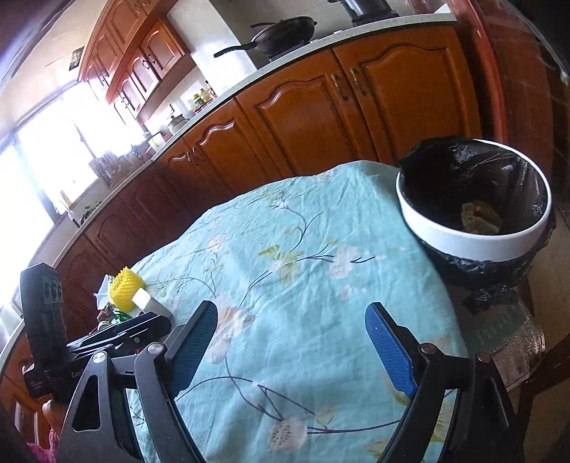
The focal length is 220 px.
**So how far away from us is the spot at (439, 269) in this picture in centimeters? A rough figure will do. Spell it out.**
Seventeen centimetres

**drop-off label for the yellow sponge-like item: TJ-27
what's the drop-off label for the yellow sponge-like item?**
the drop-off label is TJ-27.

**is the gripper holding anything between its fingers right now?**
no, nothing

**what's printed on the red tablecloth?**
the tablecloth is actually light blue, and it has flowers and branches on it.

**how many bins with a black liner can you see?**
just one

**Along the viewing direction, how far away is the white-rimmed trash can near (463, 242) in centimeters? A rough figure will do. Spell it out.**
Fourteen centimetres

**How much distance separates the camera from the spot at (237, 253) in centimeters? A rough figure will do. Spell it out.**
Thirty-four centimetres

